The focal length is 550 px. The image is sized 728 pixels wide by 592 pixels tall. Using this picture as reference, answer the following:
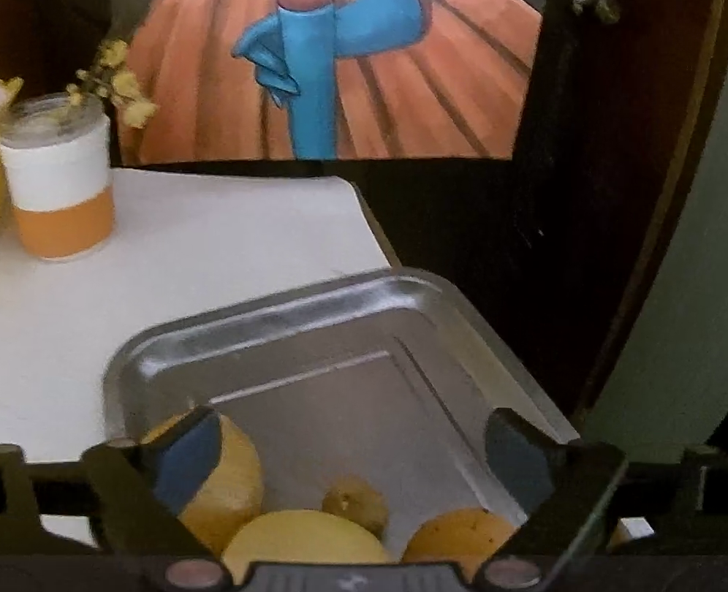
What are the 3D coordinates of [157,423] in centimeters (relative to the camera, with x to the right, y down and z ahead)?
(-10.2, 6.4, 25.1)

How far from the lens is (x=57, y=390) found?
260mm

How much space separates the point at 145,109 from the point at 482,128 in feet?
2.04

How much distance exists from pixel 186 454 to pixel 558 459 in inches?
3.28

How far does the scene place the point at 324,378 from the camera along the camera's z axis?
28.3 cm

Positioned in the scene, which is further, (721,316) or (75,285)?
(721,316)

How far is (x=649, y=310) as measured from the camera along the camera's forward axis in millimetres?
742

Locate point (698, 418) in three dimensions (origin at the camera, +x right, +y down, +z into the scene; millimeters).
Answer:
(473, 175, 647)

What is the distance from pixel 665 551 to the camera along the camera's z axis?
5.8 centimetres

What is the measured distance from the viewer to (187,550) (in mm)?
66

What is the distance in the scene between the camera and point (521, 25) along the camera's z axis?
70.4 cm

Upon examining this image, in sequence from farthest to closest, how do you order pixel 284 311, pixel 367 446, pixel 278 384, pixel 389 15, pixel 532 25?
pixel 532 25 → pixel 389 15 → pixel 284 311 → pixel 278 384 → pixel 367 446

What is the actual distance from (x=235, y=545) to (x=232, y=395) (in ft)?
0.39

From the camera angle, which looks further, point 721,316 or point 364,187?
point 364,187

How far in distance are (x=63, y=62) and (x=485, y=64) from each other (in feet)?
1.94

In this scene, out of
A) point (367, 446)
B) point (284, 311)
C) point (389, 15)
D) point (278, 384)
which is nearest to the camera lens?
point (367, 446)

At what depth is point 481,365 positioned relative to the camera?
0.28m

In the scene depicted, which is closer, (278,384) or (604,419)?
(278,384)

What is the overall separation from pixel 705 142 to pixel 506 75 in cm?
31.4

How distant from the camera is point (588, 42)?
2.391ft

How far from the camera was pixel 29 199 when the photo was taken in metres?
0.32

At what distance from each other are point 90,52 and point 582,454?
70.9cm

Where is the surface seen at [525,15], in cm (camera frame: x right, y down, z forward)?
(24.1, -41.1, 69.6)
